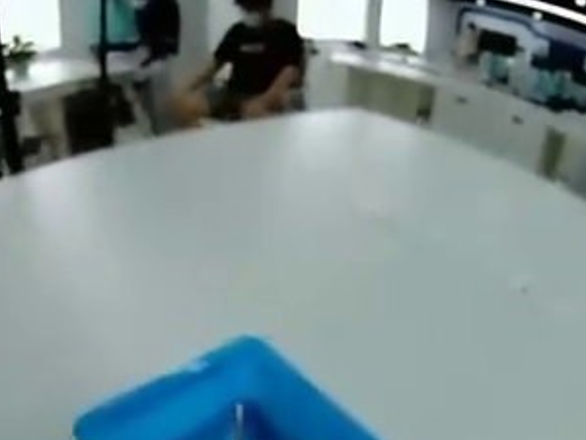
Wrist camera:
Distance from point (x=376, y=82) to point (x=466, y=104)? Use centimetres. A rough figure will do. 90cm
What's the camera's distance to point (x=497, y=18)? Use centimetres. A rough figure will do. 486cm
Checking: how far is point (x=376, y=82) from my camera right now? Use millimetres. 3071mm
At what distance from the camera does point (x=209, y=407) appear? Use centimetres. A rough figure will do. 23cm
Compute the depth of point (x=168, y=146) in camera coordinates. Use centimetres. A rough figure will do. 72cm
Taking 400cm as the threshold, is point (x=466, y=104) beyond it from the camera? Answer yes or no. no
